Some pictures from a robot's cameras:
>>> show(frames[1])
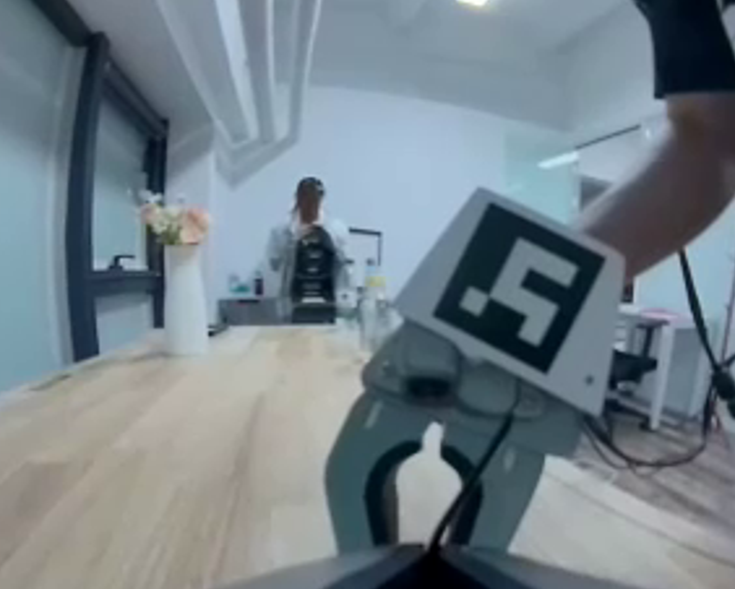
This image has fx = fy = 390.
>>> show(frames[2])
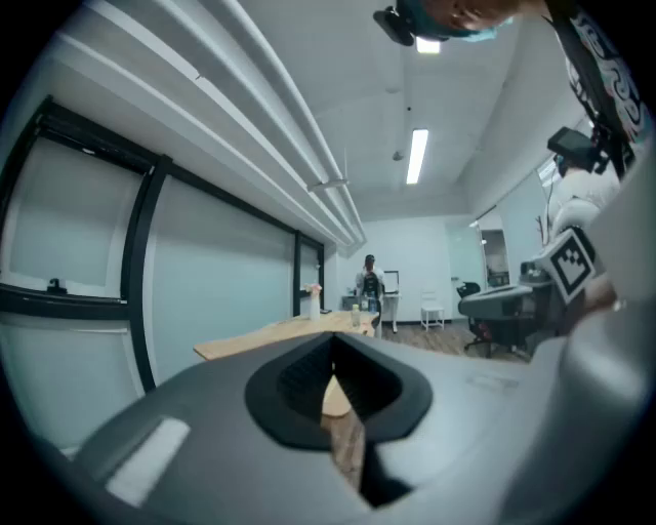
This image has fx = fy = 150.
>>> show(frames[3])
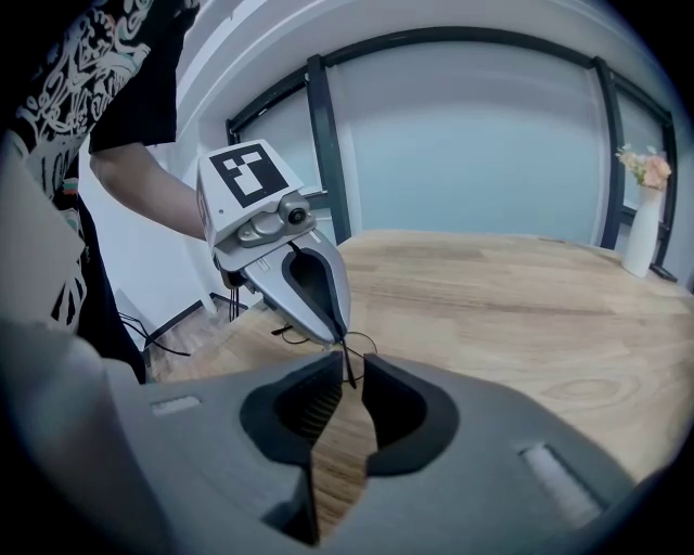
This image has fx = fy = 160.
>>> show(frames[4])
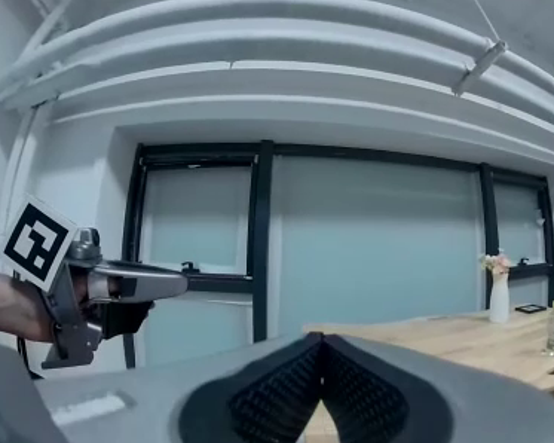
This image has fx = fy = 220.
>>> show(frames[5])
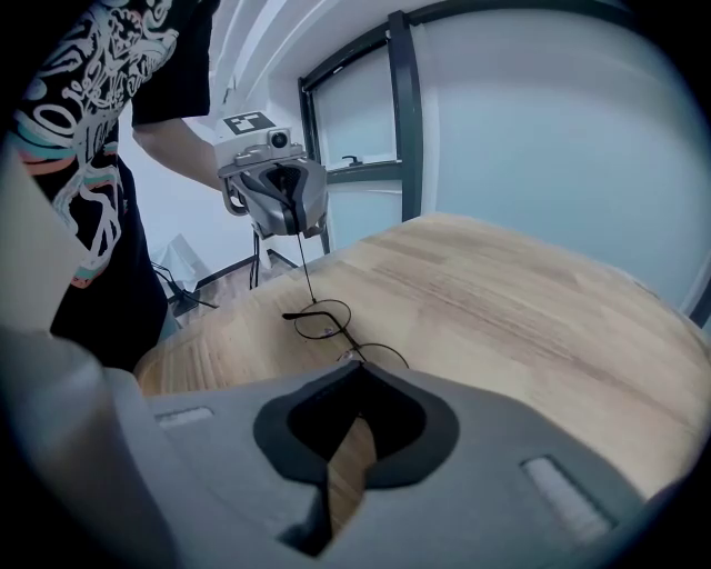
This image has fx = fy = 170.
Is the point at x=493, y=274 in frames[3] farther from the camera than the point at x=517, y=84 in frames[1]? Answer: No.
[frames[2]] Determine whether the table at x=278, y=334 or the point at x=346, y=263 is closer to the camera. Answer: The table at x=278, y=334.
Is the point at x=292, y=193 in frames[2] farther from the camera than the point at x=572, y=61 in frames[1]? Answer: No.
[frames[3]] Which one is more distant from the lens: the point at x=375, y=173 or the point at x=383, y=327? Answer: The point at x=375, y=173.
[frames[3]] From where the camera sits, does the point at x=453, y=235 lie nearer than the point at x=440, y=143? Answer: Yes.
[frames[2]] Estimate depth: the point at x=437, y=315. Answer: Approximately 10.1 ft.
